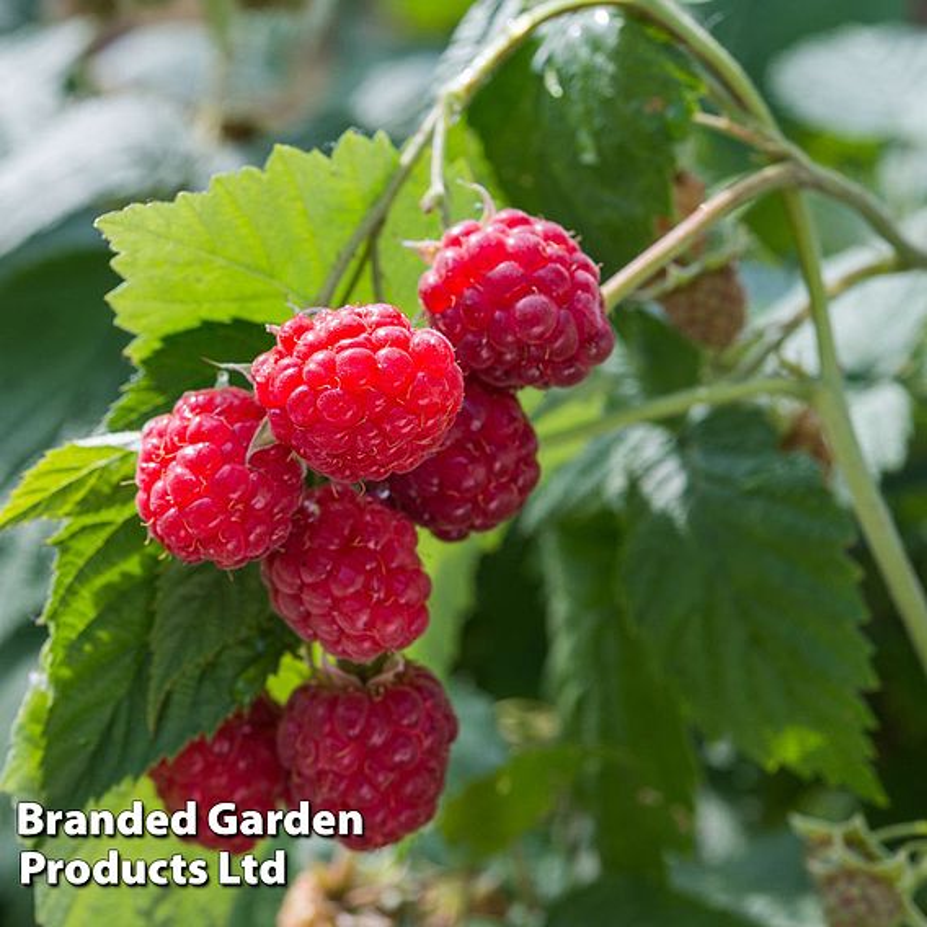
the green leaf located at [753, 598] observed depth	34.8 cm
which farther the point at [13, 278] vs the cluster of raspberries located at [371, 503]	the point at [13, 278]
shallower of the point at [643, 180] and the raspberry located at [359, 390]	the raspberry located at [359, 390]
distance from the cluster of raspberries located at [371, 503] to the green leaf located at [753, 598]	9.8 cm
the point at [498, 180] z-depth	32.8 cm
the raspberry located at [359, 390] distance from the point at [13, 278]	19.3 cm
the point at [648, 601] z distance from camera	35.3 cm
